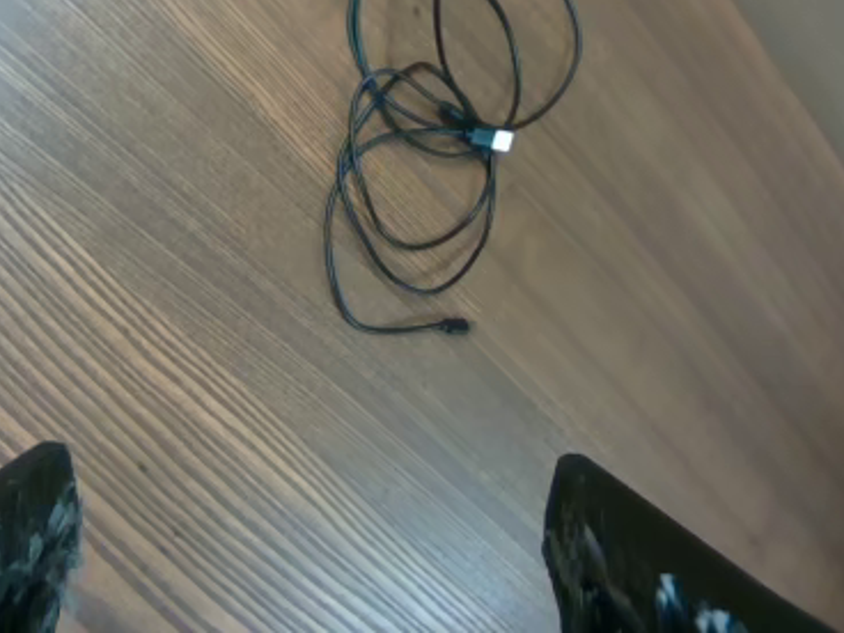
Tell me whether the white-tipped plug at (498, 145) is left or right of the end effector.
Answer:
right
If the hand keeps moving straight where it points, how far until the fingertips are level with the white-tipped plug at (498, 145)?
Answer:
15.0 inches
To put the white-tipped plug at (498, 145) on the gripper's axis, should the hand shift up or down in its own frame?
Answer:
down
